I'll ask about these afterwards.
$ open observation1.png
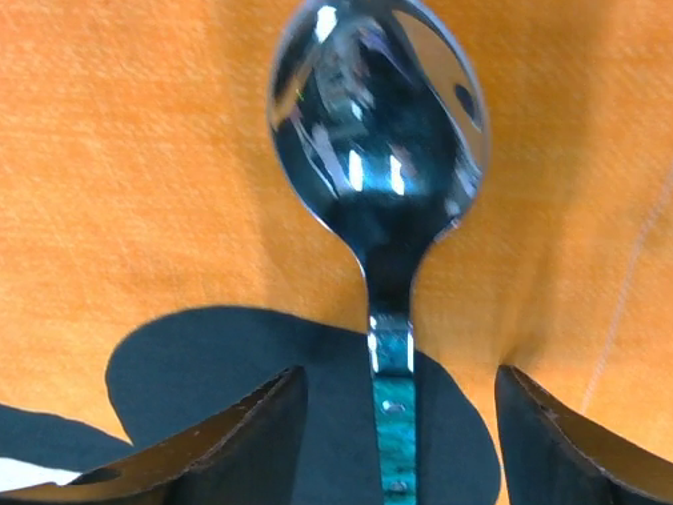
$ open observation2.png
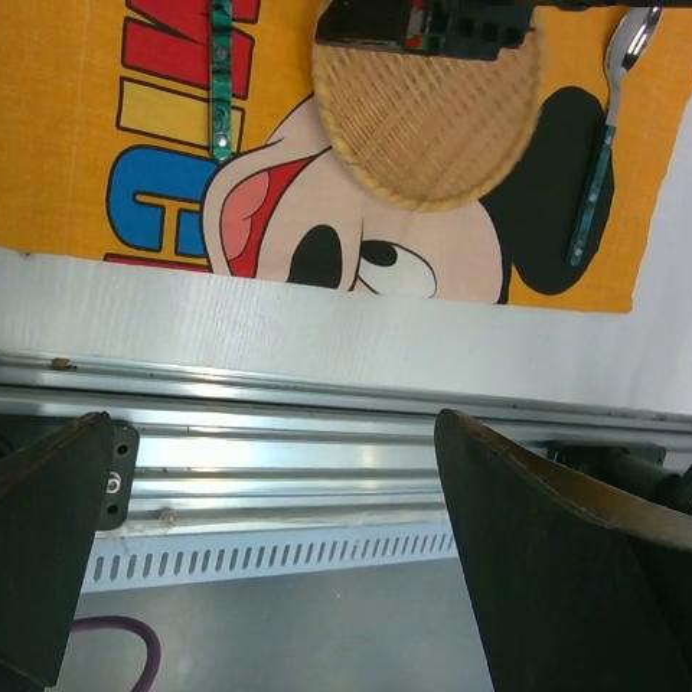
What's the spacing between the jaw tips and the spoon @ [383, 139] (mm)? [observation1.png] 77 mm.
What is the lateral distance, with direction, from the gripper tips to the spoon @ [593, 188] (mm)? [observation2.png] Right by 268 mm.
